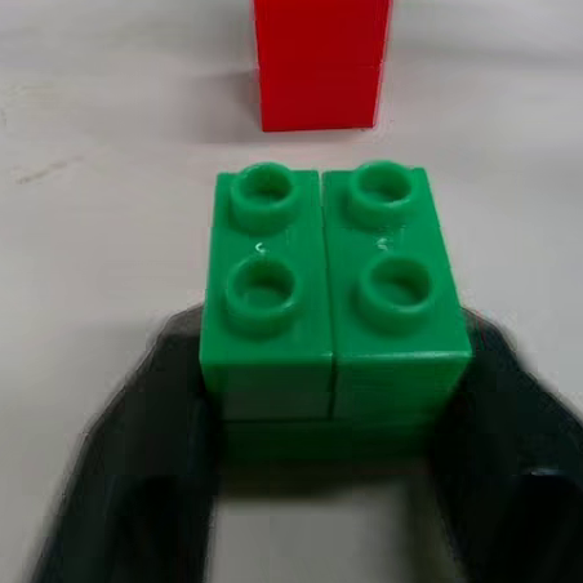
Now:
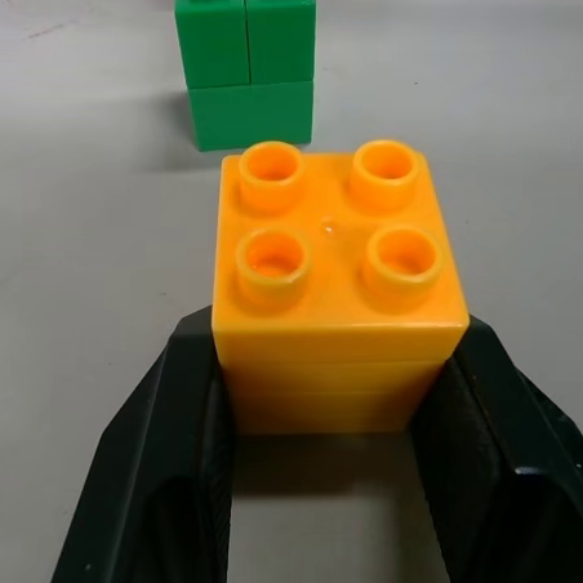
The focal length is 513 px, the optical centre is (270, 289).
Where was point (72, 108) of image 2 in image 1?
[34, 326]
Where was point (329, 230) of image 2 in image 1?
moved
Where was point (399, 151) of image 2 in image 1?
moved
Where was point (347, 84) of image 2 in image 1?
hidden
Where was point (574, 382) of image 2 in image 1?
out of view
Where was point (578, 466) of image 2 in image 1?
on the gripper
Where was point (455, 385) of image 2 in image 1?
on the gripper
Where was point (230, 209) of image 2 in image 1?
moved
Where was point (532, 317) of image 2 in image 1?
out of view
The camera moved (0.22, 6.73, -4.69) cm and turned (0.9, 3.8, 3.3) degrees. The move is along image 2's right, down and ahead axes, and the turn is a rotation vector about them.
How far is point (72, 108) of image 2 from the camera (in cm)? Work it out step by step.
In image 1: (34, 326)
Lens distortion: small
Without the rotation = (34, 326) rotated by (-0.9, -3.8, -3.3) degrees = (-6, 351)
Disparity in y = 351 - 108 = 243 px
Pixels from centre = 351 - 289 = 62 px
Depth = (focal length · move down - pixels from centre · move ahead) / disparity = (513 · 6.73 - 62 · (-4.69)) / 243 = (3452.49 - (-290.78)) / 243 = 3743.27 / 243 = 15.4 cm
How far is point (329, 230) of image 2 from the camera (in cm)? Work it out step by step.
In image 1: it moved, so can't triangulate
Depth ≈ 7.4 cm
